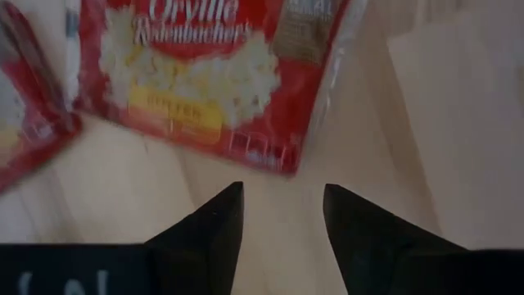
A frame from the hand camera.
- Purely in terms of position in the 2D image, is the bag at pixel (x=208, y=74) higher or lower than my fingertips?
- higher
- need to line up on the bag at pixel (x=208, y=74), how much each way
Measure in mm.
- 42 mm to the left and 45 mm up
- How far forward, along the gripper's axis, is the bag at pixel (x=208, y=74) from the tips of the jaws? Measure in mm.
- 60 mm
